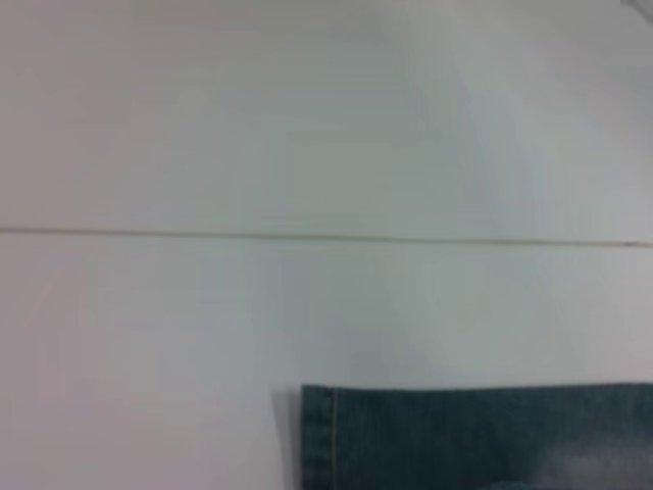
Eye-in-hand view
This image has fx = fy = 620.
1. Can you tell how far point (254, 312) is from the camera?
roughly 35.2 cm
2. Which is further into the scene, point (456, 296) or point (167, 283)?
point (456, 296)
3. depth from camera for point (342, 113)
roughly 53.0 cm
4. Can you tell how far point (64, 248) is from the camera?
roughly 34.1 cm
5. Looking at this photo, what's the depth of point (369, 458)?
roughly 30.8 cm
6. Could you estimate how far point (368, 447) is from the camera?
roughly 31.2 cm
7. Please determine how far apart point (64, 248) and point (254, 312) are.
roughly 10.9 cm
